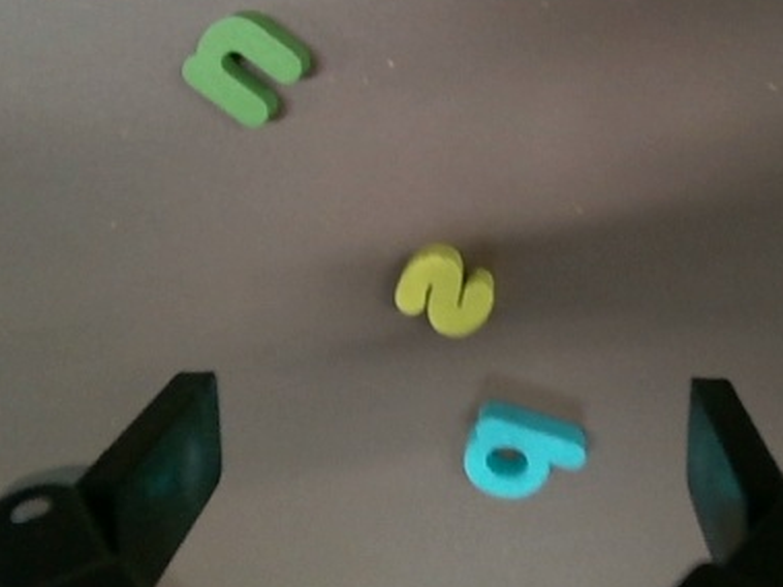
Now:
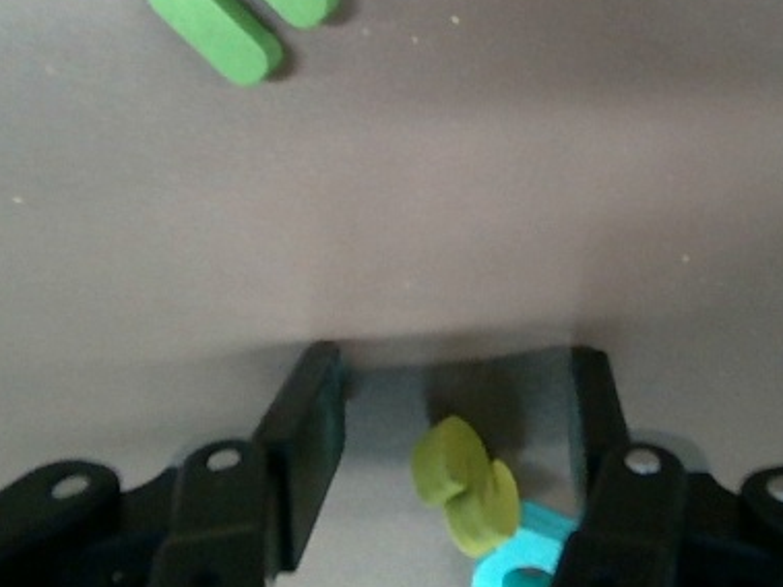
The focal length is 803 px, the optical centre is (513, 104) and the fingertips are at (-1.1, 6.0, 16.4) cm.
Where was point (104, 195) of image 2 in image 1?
[171, 214]
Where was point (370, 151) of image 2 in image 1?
[346, 161]
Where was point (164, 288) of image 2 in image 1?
[219, 271]
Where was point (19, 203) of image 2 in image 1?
[114, 227]
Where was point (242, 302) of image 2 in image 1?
[274, 274]
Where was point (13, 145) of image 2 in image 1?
[106, 188]
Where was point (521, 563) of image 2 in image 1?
[497, 445]
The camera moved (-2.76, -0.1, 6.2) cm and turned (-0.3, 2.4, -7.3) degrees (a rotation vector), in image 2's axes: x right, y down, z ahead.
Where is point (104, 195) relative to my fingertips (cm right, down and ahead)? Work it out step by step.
In image 1: (171, 214)
Lens distortion: small
Corrected for the turn = (171, 214) rotated by (0.3, -2.4, 7.3) degrees = (120, 164)
Shift in y = 164 − 195 = -31 px
Pixels from centre = 164 − 104 = 60 px
Depth = (focal length × move down − pixels from centre × move ahead) ÷ shift = (803 × (-0.1) − 60 × 6.2) ÷ (-31) = (-80.3 − 372) ÷ (-31) = -452.3 ÷ (-31) = 14.6 cm
Right of the camera = (x − centre x) × depth ÷ focal length = (104 − 513) × 14.6 ÷ 803 = -7.4 cm
Down from the camera = (y − centre y) × depth ÷ focal length = (195 − 104) × 14.6 ÷ 803 = 1.7 cm
From the fingertips = (right, down, depth) − fingertips = (-7.4, 1.7, 14.6) − (-1.1, 6.0, 16.4) = (-6.3, -4.3, -1.8) cm
If I closed now, would that point be between the fingertips? no
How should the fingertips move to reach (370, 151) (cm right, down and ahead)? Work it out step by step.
In image 1: (346, 161)
Lens distortion: small
Corrected for the turn = (346, 161) rotated by (0.3, -2.4, 7.3) degrees = (305, 133)
Shift in x = 305 − 370 = -65 px
Pixels from centre = 305 − 513 = -208 px
Depth = (focal length × move right − pixels from centre × move ahead) ÷ shift = (803 × (-2.76) − (-208) × 6.2) ÷ (-65) = (-2216.28 − (-1289.6)) ÷ (-65) = -926.68 ÷ (-65) = 14.3 cm
Right of the camera = (x − centre x) × depth ÷ focal length = (370 − 513) × 14.3 ÷ 803 = -2.5 cm
Down from the camera = (y − centre y) × depth ÷ focal length = (151 − 104) × 14.3 ÷ 803 = 0.8 cm
From the fingertips = (right, down, depth) − fingertips = (-2.5, 0.8, 14.3) − (-1.1, 6.0, 16.4) = (-1.4, -5.2, -2.1) cm
If I closed now, would that point be between the fingertips? no
